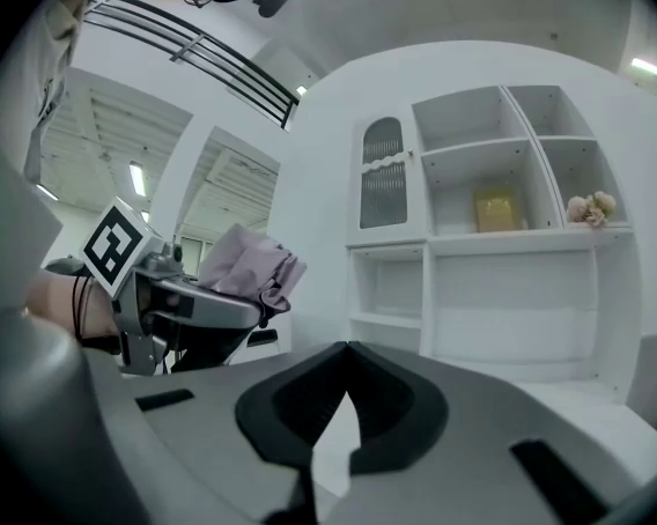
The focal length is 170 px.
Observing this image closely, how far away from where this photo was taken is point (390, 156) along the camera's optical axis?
571mm

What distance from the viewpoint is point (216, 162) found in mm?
2009

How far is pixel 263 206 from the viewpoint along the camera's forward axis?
3.456m

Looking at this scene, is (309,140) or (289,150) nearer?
(309,140)

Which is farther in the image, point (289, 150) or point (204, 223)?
point (204, 223)

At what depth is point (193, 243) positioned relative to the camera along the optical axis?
5.820 m

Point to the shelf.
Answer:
(516, 234)

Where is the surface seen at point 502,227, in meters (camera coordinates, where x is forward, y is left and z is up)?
(0.425, -0.591, 0.121)

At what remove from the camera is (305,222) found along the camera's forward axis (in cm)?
124.9

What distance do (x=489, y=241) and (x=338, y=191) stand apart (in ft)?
2.949

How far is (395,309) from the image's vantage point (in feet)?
2.366

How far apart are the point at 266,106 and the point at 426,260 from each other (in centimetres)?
265.2

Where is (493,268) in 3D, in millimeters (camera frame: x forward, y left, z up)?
(492, -614, -26)

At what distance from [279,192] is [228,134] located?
78.4cm

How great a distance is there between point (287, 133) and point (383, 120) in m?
1.709

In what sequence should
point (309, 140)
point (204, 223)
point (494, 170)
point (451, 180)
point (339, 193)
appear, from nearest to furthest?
point (494, 170), point (451, 180), point (339, 193), point (309, 140), point (204, 223)

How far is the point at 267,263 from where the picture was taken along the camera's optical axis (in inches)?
6.48

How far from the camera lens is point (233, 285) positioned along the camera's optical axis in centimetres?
15.6
